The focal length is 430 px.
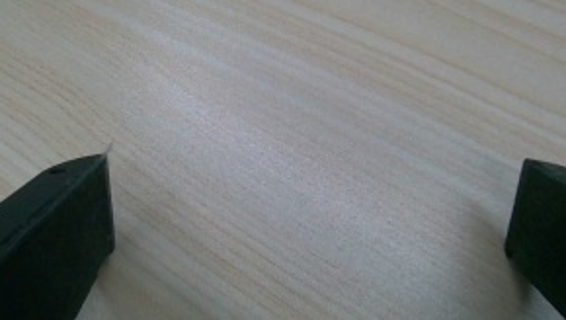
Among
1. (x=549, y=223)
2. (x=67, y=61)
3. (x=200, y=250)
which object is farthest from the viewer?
(x=67, y=61)

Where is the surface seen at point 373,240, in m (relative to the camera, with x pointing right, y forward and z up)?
(0.021, 0.101, -0.019)

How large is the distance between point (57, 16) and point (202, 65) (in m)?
0.050

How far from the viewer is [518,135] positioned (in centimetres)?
11.3

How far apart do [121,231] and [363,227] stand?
57 millimetres

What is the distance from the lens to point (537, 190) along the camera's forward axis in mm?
79

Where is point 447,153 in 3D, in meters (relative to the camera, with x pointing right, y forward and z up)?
(0.042, 0.111, 0.002)

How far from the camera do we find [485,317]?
0.094 meters

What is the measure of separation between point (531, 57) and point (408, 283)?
0.078 meters

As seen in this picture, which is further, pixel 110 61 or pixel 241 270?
pixel 110 61

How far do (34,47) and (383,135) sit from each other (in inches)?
4.07

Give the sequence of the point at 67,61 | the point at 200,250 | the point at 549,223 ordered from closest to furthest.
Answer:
the point at 549,223, the point at 200,250, the point at 67,61

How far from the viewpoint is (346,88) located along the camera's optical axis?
11.8cm

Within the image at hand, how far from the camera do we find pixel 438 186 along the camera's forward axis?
107 mm

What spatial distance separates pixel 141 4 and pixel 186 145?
0.172 ft

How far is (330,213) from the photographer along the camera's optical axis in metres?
0.103

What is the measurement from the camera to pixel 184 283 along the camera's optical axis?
0.311 feet

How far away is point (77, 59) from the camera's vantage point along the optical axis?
119 millimetres

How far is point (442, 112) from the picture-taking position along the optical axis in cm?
11.6

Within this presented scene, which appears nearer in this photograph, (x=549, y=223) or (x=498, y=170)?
(x=549, y=223)

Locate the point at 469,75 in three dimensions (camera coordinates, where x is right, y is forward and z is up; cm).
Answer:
(5.3, 12.1, 2.4)
